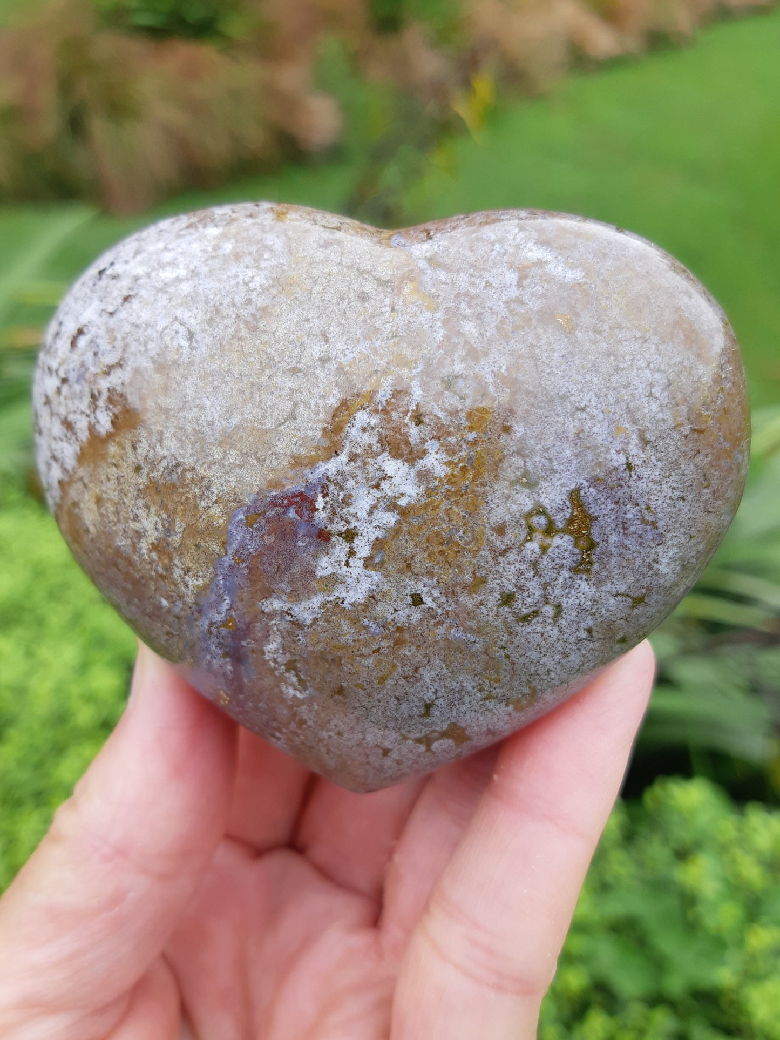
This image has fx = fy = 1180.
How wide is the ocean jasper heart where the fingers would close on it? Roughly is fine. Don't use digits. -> ninety-four millimetres
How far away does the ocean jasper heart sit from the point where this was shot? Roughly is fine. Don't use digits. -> one hundred fifty-four millimetres
